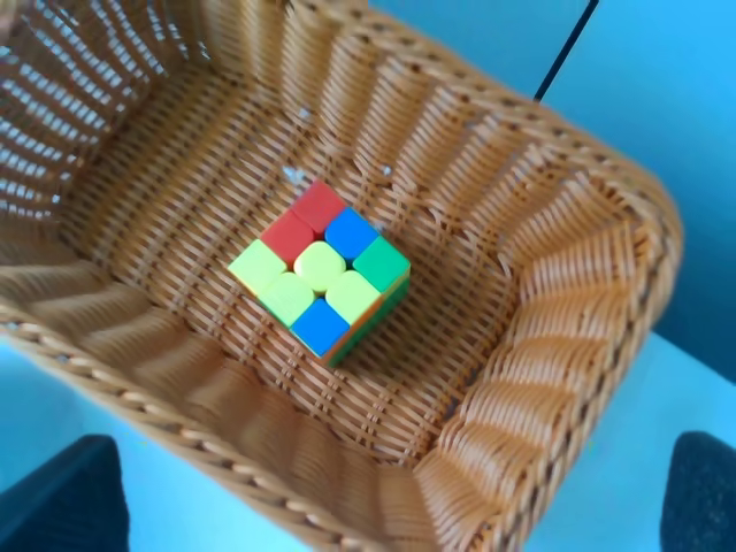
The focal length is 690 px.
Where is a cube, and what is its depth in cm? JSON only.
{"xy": [320, 266], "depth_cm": 30.0}
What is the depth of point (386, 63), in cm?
30.4
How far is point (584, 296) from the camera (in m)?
0.305
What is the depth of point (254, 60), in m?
0.351
